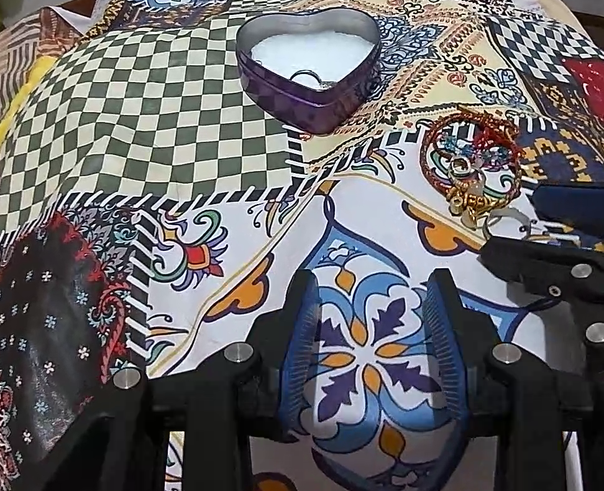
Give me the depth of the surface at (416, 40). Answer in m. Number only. 0.258
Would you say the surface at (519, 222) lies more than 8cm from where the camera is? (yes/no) yes
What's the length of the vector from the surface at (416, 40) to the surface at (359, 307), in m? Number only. 0.228
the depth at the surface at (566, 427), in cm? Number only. 6.2
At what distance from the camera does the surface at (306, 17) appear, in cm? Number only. 24.8
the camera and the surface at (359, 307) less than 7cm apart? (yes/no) no
